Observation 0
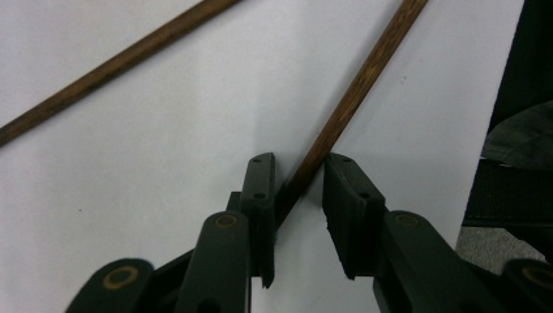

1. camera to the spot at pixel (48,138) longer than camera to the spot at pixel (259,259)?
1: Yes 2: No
1
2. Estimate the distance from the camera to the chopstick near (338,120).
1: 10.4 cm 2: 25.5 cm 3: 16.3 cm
1
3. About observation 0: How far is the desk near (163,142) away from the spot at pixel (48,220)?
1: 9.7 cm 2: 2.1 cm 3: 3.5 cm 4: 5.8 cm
4
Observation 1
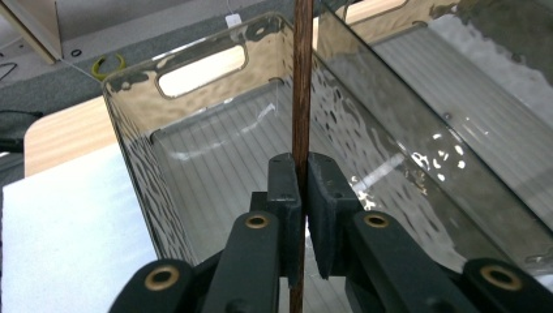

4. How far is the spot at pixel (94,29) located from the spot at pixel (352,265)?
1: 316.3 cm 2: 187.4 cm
2
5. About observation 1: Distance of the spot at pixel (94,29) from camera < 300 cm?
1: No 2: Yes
2
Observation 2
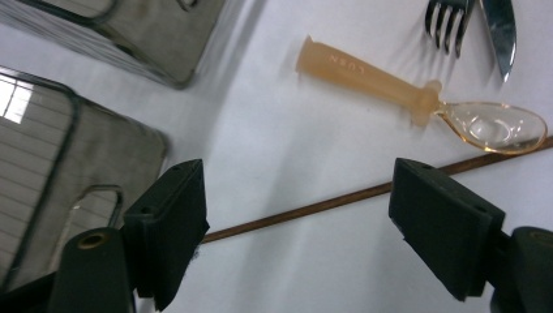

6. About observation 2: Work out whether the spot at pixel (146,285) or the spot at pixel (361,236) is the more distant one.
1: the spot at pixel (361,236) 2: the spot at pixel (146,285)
1
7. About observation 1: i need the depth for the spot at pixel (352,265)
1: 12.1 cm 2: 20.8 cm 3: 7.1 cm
3
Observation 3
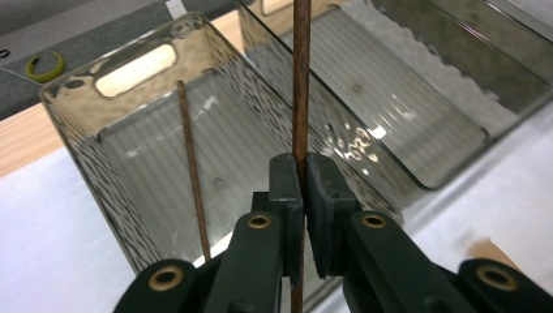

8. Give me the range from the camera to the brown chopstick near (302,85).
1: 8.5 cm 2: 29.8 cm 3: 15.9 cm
1
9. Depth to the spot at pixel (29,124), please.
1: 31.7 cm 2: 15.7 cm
1
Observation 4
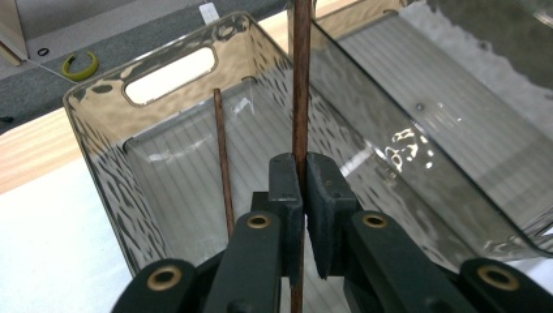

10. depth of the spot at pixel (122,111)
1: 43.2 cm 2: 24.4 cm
2
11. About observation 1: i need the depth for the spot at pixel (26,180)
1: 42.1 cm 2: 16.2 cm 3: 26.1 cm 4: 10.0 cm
3
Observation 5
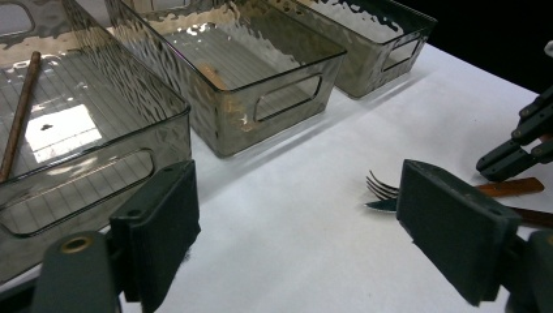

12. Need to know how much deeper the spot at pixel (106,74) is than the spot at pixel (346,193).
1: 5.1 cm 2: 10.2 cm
1
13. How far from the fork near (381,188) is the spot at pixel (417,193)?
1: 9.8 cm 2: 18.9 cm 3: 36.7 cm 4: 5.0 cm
2
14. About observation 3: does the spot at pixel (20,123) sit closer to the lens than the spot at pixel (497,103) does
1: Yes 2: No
2
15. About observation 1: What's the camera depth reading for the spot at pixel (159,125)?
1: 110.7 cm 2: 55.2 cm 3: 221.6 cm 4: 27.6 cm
4
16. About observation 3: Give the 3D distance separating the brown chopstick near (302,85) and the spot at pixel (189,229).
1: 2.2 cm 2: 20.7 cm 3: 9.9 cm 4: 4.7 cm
2
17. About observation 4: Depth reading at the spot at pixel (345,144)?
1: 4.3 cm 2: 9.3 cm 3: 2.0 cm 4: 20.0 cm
4
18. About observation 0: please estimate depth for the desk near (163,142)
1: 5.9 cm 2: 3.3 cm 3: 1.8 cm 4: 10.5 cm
4
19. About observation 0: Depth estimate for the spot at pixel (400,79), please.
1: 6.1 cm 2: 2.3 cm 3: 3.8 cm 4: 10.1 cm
4
